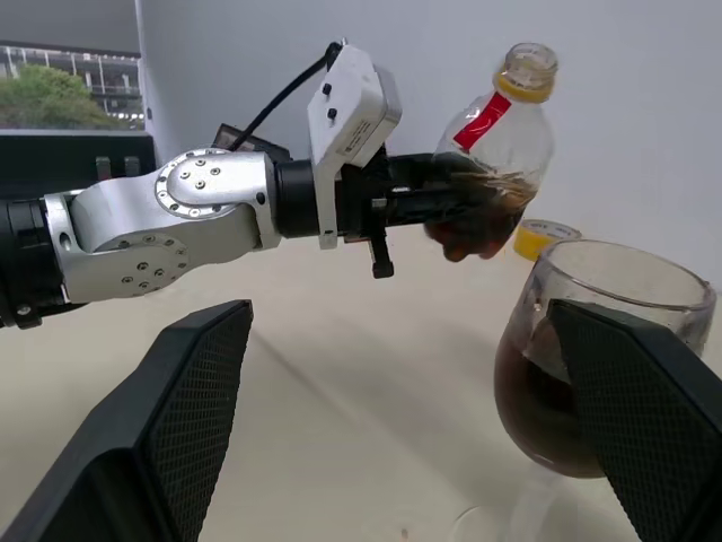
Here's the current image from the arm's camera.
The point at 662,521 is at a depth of 6.7 centimeters.
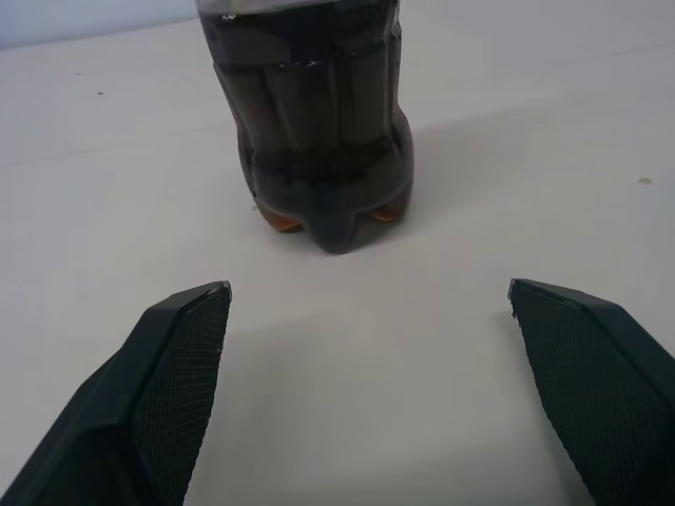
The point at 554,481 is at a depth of 8.4 centimeters.
